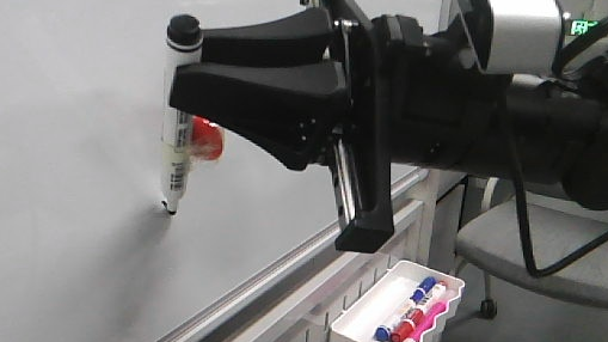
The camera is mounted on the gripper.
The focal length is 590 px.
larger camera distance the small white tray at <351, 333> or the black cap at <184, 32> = small white tray
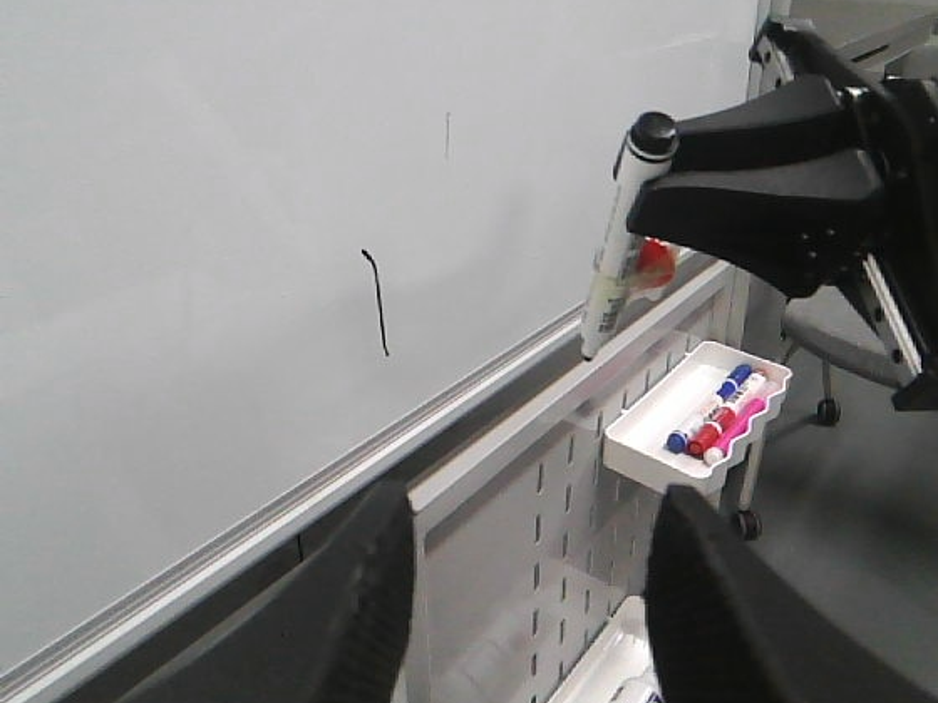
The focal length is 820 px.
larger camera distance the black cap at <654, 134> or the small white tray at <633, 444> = small white tray
